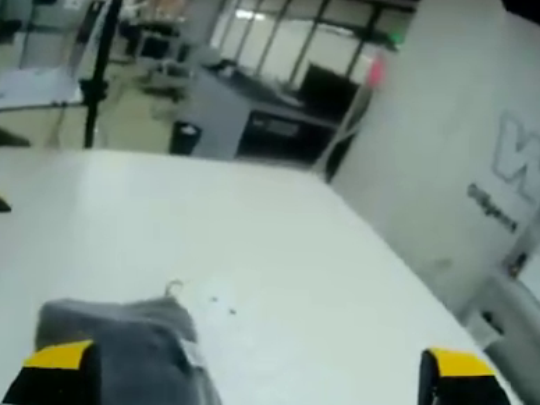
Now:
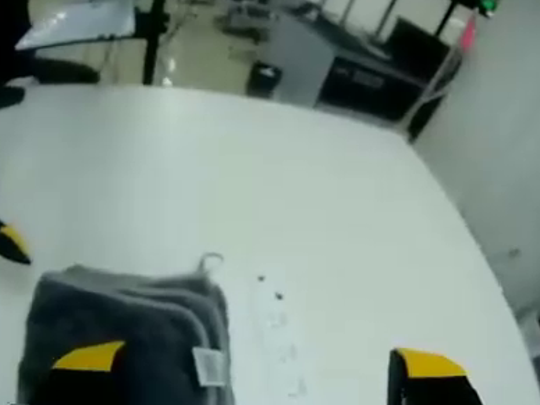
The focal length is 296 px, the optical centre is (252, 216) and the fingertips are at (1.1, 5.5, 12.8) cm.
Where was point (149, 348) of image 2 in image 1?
[139, 350]
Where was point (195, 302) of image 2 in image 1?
[171, 315]
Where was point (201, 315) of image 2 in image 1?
[177, 324]
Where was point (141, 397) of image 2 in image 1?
[135, 392]
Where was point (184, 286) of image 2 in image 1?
[158, 305]
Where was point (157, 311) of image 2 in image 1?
[142, 324]
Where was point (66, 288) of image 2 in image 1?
[65, 311]
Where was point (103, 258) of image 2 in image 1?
[80, 291]
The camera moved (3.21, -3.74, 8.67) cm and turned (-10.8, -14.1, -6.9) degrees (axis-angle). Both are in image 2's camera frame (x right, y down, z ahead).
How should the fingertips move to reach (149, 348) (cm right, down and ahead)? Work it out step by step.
In image 1: (139, 350)
Lens distortion: large, but it mostly cancels out here
Corrected for the turn = (139, 350) rotated by (10.8, 14.1, 6.9) degrees = (211, 273)
Shift in y = 273 - 348 = -75 px
Pixels from centre = 273 - 216 = 57 px
Depth = (focal length * move down - pixels from centre * move ahead) / shift = (296 * (-3.74) - 57 * 8.67) / (-75) = (-1107.04 - 494.19) / (-75) = -1601.23 / (-75) = 21.3 cm
Right of the camera ≈ -8.3 cm
Down from the camera ≈ 10.7 cm
From the fingertips = (right, down, depth) - fingertips = (-8.3, 10.7, 21.3) - (1.1, 5.5, 12.8) = (-9.4, 5.2, 8.5) cm
Between the fingers? no
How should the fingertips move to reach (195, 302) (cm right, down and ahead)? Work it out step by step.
In image 1: (171, 315)
Lens distortion: small
Corrected for the turn = (171, 315) rotated by (10.8, 14.1, 6.9) degrees = (240, 248)
Shift in y = 248 - 302 = -54 px
Pixels from centre = 248 - 216 = 32 px
Depth = (focal length * move down - pixels from centre * move ahead) / shift = (296 * (-3.74) - 32 * 8.67) / (-54) = (-1107.04 - 277.44) / (-54) = -1384.48 / (-54) = 25.6 cm
Right of the camera ≈ -5.1 cm
Down from the camera ≈ 7.8 cm
From the fingertips = (right, down, depth) - fingertips = (-5.1, 7.8, 25.6) - (1.1, 5.5, 12.8) = (-6.2, 2.3, 12.8) cm
Between the fingers? no
